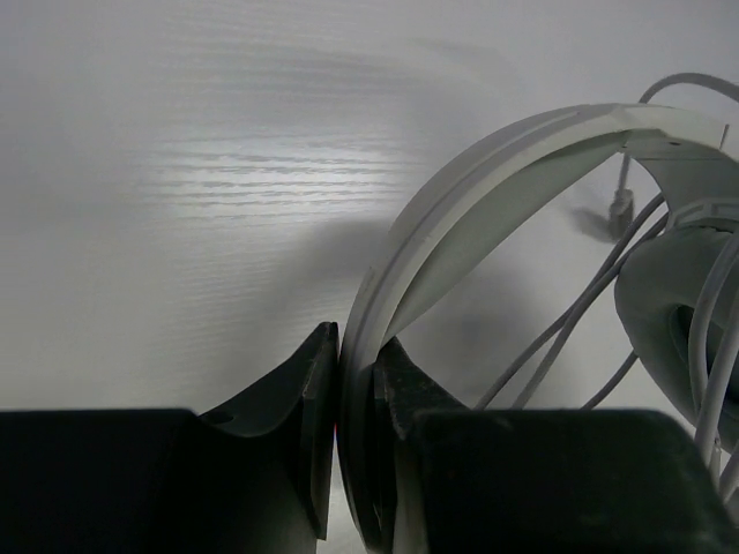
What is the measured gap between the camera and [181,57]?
0.183m

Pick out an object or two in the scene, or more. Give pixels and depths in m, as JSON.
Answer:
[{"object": "curved headband", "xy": [485, 172], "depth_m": 0.112}]

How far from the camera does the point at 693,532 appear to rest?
0.091 feet

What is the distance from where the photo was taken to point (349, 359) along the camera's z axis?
0.116 m

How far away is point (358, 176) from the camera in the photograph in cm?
21.9

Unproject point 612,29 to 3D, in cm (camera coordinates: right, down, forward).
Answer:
(16.8, -17.8, 31.3)

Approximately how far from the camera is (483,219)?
0.123m

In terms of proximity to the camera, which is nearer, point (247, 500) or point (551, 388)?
point (247, 500)

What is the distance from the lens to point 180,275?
18.1cm

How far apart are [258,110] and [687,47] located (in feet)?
1.173

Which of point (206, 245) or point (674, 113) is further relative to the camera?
point (206, 245)

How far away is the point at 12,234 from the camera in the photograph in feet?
0.511

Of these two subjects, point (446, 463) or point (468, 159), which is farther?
point (468, 159)

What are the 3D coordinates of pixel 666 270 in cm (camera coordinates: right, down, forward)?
(10.6, -0.5, 16.1)

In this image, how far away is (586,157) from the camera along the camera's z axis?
0.412ft

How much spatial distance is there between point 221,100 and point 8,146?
7.7 centimetres

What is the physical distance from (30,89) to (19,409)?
4.50 inches

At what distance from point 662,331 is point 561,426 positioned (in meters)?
0.176
